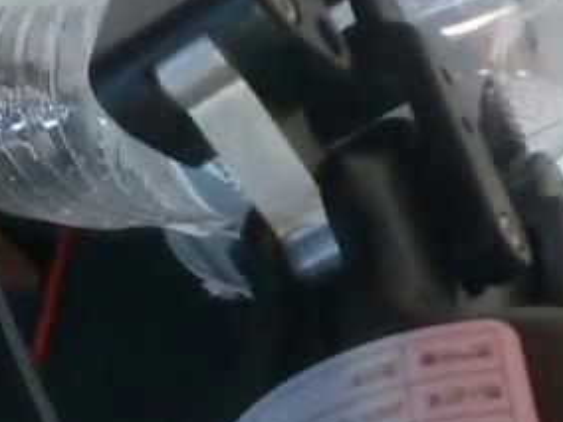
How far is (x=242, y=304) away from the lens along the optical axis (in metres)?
1.17

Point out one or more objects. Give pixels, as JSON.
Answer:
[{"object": "bottle", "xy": [32, 121]}]

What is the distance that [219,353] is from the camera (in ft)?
3.80

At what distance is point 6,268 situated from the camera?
121.3 cm

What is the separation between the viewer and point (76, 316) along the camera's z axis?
48.12 inches

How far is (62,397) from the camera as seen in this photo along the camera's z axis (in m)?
1.19

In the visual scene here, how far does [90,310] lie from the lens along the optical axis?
121.9 centimetres
